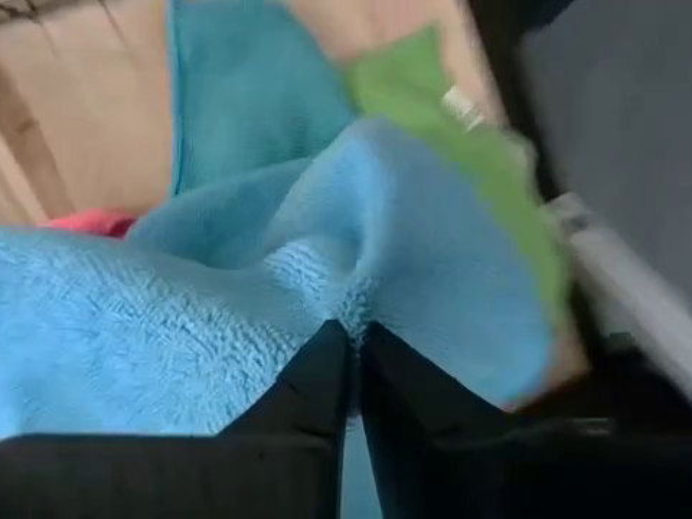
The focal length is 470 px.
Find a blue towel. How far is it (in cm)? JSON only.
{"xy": [260, 94], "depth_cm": 21.3}
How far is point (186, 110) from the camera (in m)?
0.215
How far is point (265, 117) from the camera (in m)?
0.215
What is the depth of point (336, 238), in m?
0.142
